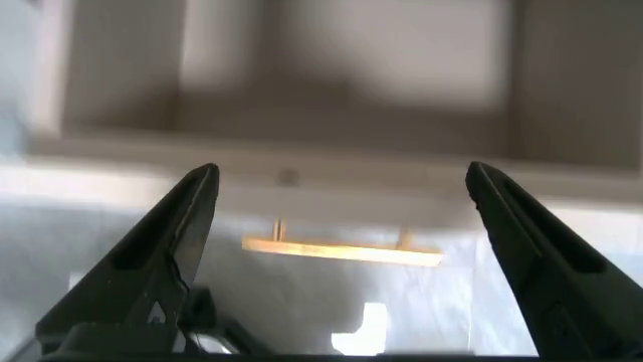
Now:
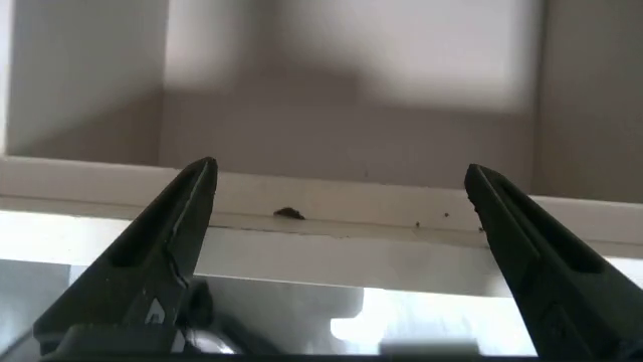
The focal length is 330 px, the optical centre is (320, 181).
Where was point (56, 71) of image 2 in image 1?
[94, 70]
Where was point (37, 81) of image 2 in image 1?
[79, 78]
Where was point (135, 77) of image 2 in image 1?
[154, 78]
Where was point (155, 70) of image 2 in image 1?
[172, 73]
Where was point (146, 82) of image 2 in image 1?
[163, 82]
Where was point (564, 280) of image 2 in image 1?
on the gripper
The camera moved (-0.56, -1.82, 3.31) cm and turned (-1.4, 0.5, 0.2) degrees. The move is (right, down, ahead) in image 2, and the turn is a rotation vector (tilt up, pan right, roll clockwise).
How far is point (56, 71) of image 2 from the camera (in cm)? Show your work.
Match in image 1: (94, 70)
Lens distortion: small
With the camera's turn undone = (94, 70) rotated by (1.4, -0.5, -0.2) degrees = (87, 61)
Parallax in x = 87 - 56 = 31 px
Pixels from centre = 87 - 320 = -233 px
Depth = (focal length × move right - pixels from centre × move ahead) / parallax = (330 × (-0.56) - (-233) × 3.31) / 31 = (-184.8 - (-771.23)) / 31 = 586.43 / 31 = 18.9 cm
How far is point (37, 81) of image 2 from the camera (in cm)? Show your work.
Match in image 1: (79, 78)
Lens distortion: small
With the camera's turn undone = (79, 78) rotated by (1.4, -0.5, -0.2) degrees = (72, 69)
Parallax in x = 72 - 37 = 35 px
Pixels from centre = 72 - 320 = -248 px
Depth = (focal length × move right - pixels from centre × move ahead) / parallax = (330 × (-0.56) - (-248) × 3.31) / 35 = (-184.8 - (-820.88)) / 35 = 636.08 / 35 = 18.2 cm
